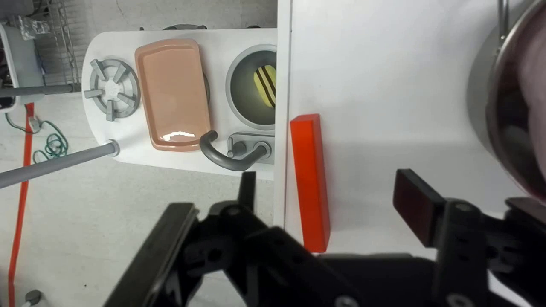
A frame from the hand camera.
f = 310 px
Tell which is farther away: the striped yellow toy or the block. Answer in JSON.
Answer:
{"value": "striped yellow toy"}
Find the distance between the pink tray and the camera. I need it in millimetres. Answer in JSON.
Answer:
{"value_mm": 658}
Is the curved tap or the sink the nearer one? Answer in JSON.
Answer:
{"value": "curved tap"}
